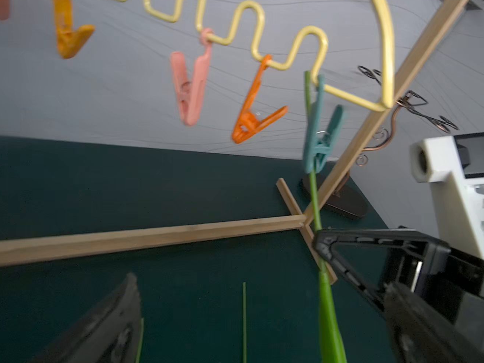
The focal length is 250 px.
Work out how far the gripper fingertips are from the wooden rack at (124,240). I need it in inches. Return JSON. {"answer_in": 14.9}
